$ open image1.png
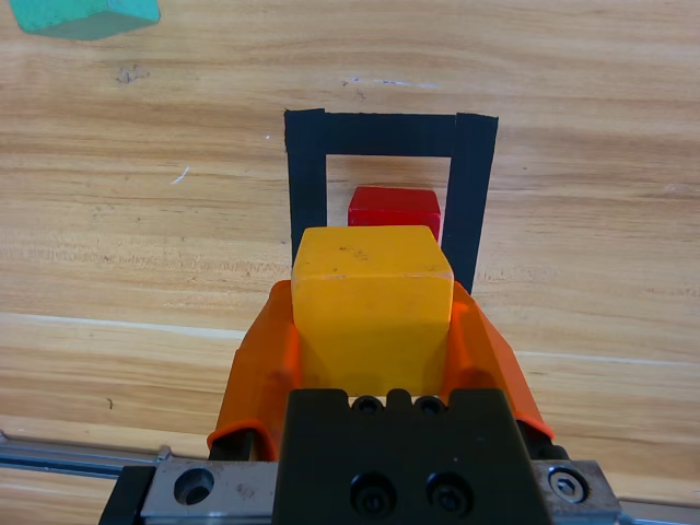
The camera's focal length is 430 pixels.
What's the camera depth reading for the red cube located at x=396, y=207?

185 millimeters from the camera.

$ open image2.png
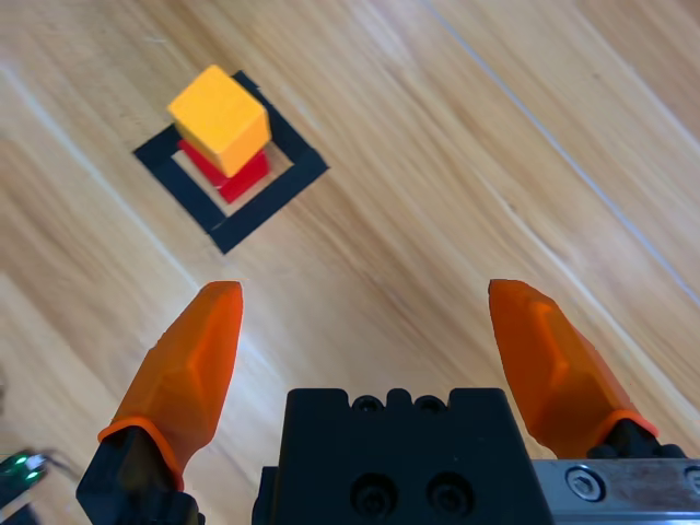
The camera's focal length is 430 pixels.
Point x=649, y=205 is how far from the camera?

It's 348 millimeters away.

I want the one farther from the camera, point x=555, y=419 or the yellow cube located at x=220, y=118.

The yellow cube located at x=220, y=118, it's more distant.

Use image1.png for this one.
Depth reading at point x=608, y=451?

Depth: 277 millimeters.

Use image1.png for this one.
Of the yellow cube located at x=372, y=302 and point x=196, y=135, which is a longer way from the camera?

Point x=196, y=135, it's more distant.

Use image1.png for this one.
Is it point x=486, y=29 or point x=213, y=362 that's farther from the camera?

Point x=213, y=362 is the more distant one.

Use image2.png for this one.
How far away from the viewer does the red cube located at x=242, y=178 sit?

Roughly 293 millimeters.

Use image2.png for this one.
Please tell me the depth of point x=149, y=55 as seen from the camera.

319 millimeters from the camera.

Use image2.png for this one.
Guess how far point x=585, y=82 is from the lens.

Roughly 354 millimeters from the viewpoint.

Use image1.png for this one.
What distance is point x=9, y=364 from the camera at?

Depth: 299 millimeters.

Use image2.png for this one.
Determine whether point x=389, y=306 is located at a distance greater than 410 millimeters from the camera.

no

